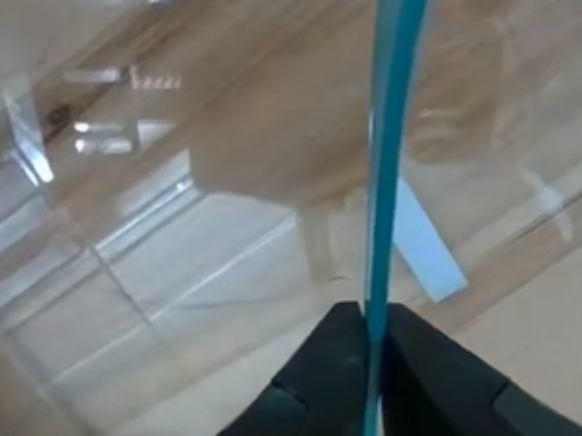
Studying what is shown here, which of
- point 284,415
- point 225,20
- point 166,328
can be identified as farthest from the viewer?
point 166,328

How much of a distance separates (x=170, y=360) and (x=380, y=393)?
0.08 meters

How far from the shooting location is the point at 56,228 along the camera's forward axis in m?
0.14

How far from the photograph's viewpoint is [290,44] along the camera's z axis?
5.00 inches

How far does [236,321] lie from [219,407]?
26mm

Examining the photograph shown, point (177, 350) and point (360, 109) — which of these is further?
point (177, 350)

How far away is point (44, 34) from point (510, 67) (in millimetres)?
93

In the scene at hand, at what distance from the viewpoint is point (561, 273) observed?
0.501 ft

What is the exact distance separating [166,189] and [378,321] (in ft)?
0.20

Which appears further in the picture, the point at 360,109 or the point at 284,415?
the point at 360,109

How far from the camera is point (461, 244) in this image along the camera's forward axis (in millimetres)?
147

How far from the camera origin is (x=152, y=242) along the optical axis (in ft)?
0.47

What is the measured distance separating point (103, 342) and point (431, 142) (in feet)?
0.29

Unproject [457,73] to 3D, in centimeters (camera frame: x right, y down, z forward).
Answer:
(3.5, -3.0, 13.1)

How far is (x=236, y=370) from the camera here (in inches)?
6.22

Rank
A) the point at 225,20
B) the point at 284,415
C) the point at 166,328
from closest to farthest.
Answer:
the point at 284,415
the point at 225,20
the point at 166,328

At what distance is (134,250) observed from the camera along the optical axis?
0.471 feet

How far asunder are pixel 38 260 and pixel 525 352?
12.1 centimetres

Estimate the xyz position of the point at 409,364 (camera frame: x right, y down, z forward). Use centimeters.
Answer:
(1.5, 1.9, 8.0)

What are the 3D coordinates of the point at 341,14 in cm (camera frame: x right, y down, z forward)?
(1.0, -4.0, 12.5)

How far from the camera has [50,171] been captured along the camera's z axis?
0.442 ft

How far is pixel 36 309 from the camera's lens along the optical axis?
0.486 ft
